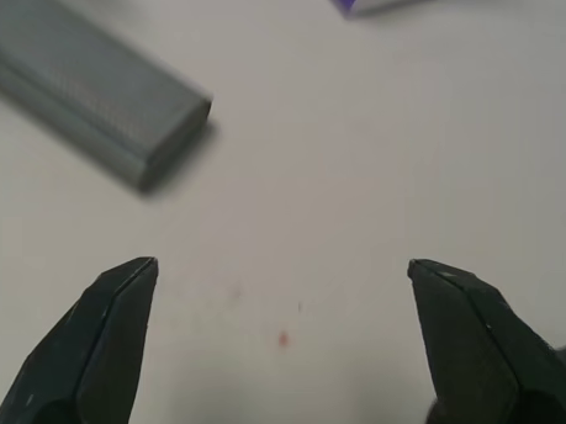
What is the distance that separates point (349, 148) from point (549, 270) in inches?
5.18

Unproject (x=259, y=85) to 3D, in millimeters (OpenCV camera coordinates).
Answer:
(-14, -72, 284)

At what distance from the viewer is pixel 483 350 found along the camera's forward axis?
9.3 cm

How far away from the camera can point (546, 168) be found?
0.327 meters

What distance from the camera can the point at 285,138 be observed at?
27.2 centimetres

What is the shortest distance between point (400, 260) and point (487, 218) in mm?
68

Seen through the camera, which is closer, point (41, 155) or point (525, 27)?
point (41, 155)

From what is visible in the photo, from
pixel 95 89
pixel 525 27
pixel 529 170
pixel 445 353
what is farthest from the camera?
pixel 525 27

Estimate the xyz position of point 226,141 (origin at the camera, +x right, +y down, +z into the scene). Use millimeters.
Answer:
(-30, -37, 259)

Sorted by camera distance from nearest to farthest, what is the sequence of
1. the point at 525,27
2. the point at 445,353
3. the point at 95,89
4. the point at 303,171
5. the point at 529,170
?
the point at 445,353, the point at 95,89, the point at 303,171, the point at 529,170, the point at 525,27

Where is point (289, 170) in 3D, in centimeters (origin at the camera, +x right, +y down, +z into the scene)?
(0.3, -2.2, 26.3)

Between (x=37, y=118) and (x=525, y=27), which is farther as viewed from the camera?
(x=525, y=27)

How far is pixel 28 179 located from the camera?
0.702 feet

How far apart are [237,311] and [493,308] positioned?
0.136 metres

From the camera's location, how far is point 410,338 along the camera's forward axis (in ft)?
0.787

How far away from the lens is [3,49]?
8.57 inches

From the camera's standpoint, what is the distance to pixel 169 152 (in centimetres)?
23.1

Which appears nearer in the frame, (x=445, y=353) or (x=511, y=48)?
(x=445, y=353)

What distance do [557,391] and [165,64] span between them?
24.5 cm

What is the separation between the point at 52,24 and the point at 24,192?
0.267ft

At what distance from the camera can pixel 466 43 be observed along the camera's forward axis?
0.361 meters

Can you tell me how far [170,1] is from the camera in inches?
11.50

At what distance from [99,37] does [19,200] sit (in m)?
0.086
